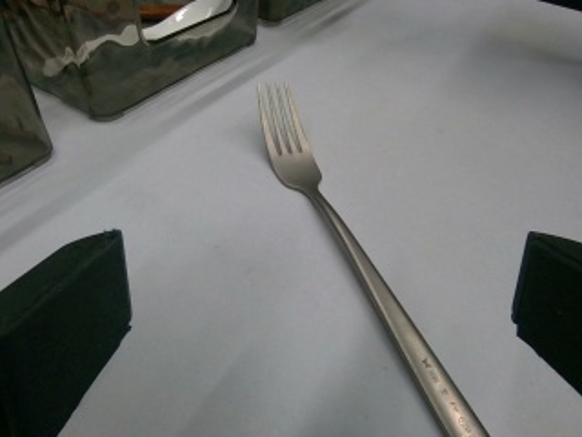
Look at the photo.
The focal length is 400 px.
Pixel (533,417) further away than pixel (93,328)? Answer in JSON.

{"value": true}

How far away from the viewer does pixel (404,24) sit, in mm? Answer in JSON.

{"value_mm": 369}

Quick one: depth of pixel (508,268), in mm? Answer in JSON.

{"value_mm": 181}

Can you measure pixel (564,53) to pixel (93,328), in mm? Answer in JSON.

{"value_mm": 450}

